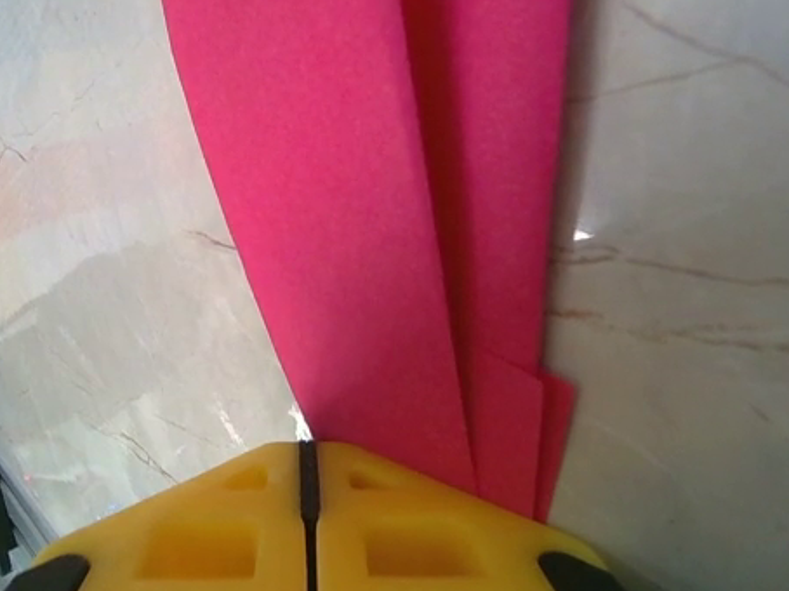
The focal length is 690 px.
To line the gripper up with the pink paper at (431, 65), it should move 1.0 cm right and 5.9 cm up.
